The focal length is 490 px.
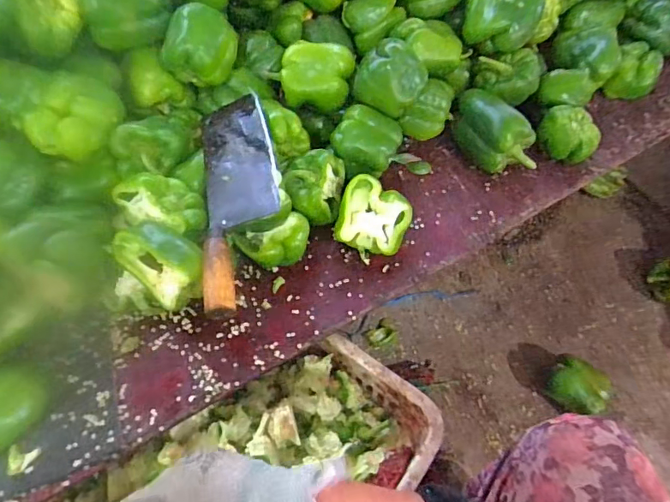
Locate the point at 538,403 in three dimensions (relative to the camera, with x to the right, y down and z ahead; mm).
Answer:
(349, 261, 837)

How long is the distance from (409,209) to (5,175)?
18.31 inches

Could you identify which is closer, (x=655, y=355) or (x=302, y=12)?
(x=302, y=12)

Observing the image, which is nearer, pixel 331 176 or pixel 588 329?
pixel 331 176

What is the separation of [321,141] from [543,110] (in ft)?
1.109

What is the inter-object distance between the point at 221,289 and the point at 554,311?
71.7 cm

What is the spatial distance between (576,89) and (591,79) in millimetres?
75

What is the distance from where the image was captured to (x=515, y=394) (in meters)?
0.846

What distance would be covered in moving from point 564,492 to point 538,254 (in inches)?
30.78

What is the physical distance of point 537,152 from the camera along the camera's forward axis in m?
0.737

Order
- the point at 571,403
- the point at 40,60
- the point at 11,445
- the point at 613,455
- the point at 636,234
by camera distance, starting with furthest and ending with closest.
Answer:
1. the point at 636,234
2. the point at 571,403
3. the point at 40,60
4. the point at 11,445
5. the point at 613,455

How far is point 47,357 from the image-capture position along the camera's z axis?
527 mm

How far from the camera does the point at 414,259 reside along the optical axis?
2.047 feet

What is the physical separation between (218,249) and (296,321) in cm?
12.5

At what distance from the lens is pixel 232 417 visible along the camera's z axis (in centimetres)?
54.1

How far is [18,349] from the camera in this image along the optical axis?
0.527 m

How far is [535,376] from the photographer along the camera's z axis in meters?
0.850

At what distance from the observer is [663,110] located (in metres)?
0.838

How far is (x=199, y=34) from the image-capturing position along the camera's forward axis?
594 mm

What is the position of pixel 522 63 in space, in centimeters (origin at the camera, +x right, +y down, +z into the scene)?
(27.0, -27.0, 70.5)

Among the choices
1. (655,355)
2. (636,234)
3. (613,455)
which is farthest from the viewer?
(636,234)

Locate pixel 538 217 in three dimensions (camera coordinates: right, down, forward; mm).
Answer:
(460, -76, 1103)

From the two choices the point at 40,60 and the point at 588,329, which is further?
the point at 588,329
